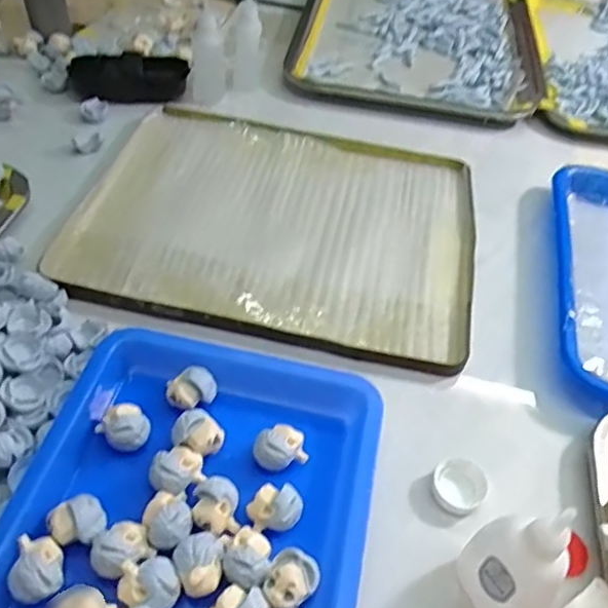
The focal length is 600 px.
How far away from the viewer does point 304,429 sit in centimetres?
35.5

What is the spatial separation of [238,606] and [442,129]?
0.477 meters

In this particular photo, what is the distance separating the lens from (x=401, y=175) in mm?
536

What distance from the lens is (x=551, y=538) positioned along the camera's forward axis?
25.3cm

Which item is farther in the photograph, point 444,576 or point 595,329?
point 595,329

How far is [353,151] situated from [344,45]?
8.22 inches

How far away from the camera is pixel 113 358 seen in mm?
363

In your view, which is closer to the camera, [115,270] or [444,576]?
[444,576]

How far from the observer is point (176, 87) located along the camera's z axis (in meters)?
0.590

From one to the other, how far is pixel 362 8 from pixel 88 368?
61.4 cm

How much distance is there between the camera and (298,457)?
0.339m

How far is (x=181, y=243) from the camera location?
1.475 ft

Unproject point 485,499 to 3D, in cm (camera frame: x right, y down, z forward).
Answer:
(10.1, 10.9, 33.6)

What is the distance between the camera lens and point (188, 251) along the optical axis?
0.445m

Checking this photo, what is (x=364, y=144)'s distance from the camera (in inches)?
22.14

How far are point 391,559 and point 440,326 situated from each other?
16.0 centimetres

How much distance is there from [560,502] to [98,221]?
14.47 inches

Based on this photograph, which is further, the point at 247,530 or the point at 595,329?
the point at 595,329

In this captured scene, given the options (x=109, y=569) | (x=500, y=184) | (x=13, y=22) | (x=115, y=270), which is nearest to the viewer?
(x=109, y=569)

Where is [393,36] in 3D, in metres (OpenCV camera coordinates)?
(0.106, -0.316, 0.707)

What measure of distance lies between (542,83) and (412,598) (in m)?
0.544

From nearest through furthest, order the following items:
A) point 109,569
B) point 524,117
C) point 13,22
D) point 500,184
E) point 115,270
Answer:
1. point 109,569
2. point 115,270
3. point 500,184
4. point 524,117
5. point 13,22

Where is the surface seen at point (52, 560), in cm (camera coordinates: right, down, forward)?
(-11.8, 12.0, 28.5)
